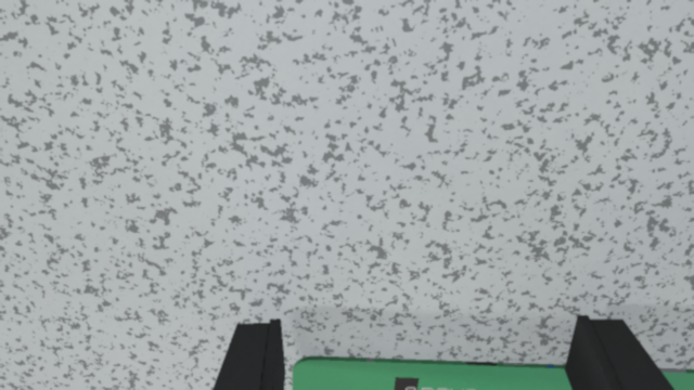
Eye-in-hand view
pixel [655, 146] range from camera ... 7.6 centimetres.
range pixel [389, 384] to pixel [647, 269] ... 4.1 centimetres.
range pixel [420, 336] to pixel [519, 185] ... 2.9 centimetres.
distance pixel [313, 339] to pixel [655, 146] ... 5.3 centimetres.
